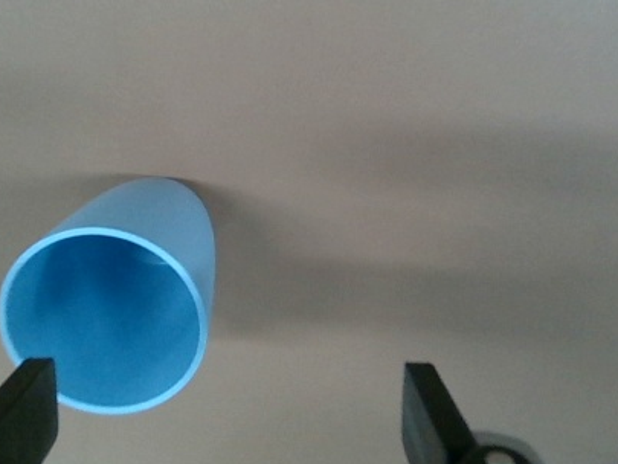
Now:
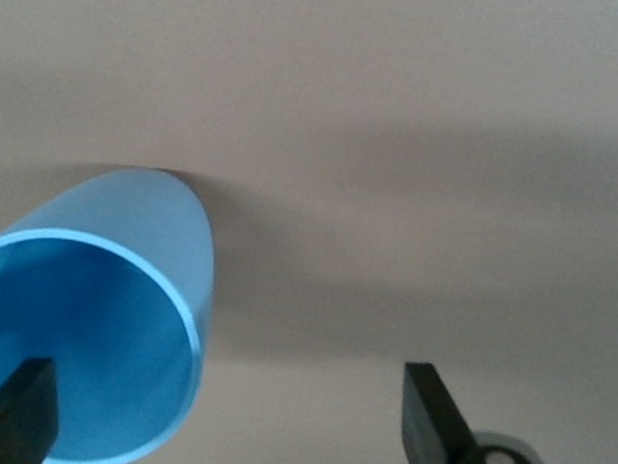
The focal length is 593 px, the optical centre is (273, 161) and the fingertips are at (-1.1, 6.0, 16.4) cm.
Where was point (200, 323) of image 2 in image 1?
[206, 299]
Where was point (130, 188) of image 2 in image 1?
[148, 194]
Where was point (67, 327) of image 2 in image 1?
[98, 306]
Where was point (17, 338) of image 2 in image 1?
[60, 319]
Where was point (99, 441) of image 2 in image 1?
[126, 390]
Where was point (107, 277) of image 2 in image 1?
[129, 262]
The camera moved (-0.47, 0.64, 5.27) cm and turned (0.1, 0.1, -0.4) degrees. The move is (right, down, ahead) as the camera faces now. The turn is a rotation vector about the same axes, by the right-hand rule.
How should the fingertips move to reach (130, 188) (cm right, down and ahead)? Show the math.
Match in image 1: (148, 194)
Lens distortion: small
With the camera's turn undone = (148, 194) rotated by (-0.1, -0.1, 0.4) degrees = (147, 194)
Shift in x = 147 - 130 = 17 px
Pixels from centre = 147 - 273 = -126 px
Depth = (focal length · move right - pixels from centre · move ahead) / shift = (593 · (-0.47) - (-126) · 5.27) / 17 = (-278.71 - (-664.02)) / 17 = 385.31 / 17 = 22.7 cm
Right of the camera = (x - centre x) · depth / focal length = (130 - 273) · 22.7 / 593 = -5.5 cm
Down from the camera = (y - centre y) · depth / focal length = (188 - 161) · 22.7 / 593 = 1.0 cm
Offset = (right, down, depth) - fingertips = (-5.5, 1.0, 22.7) - (-1.1, 6.0, 16.4) = (-4.4, -5.0, 6.3) cm
Is that point where the fingertips would close? no
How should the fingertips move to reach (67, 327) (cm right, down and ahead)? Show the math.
Match in image 1: (98, 306)
Lens distortion: small
With the camera's turn undone = (98, 306) rotated by (-0.1, -0.1, 0.4) degrees = (96, 306)
Shift in x = 96 - 67 = 29 px
Pixels from centre = 96 - 273 = -177 px
Depth = (focal length · move right - pixels from centre · move ahead) / shift = (593 · (-0.47) - (-177) · 5.27) / 29 = (-278.71 - (-932.79)) / 29 = 654.08 / 29 = 22.6 cm
Right of the camera = (x - centre x) · depth / focal length = (67 - 273) · 22.6 / 593 = -7.9 cm
Down from the camera = (y - centre y) · depth / focal length = (327 - 161) · 22.6 / 593 = 6.3 cm
Offset = (right, down, depth) - fingertips = (-7.9, 6.3, 22.6) - (-1.1, 6.0, 16.4) = (-6.8, 0.3, 6.2) cm
Is that point where the fingertips would close? no
